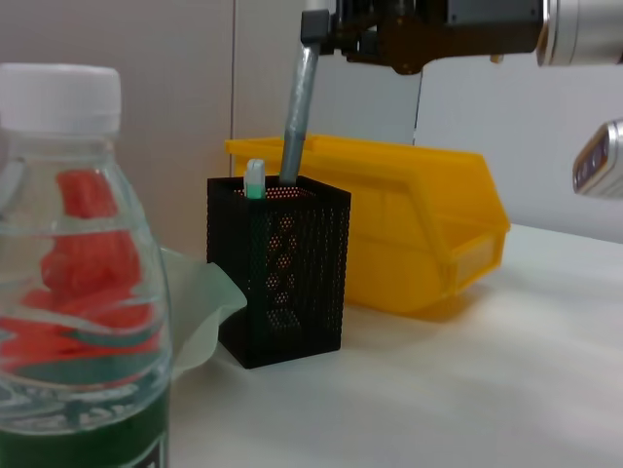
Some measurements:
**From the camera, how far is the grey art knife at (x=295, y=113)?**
about 15.8 in

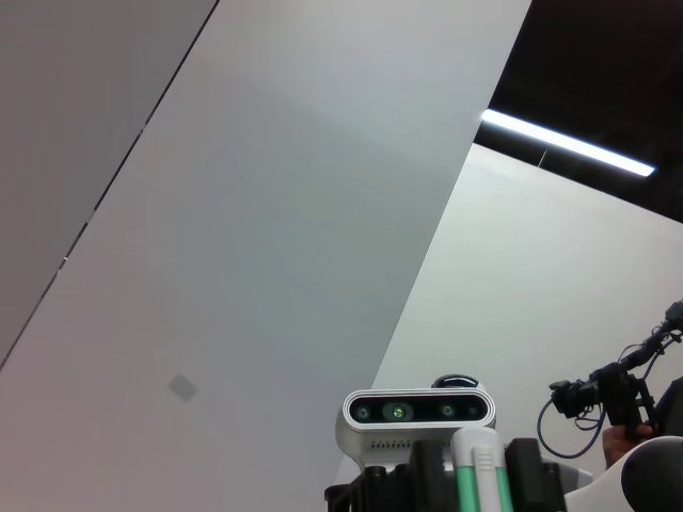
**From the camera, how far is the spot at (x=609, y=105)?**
about 132.3 in

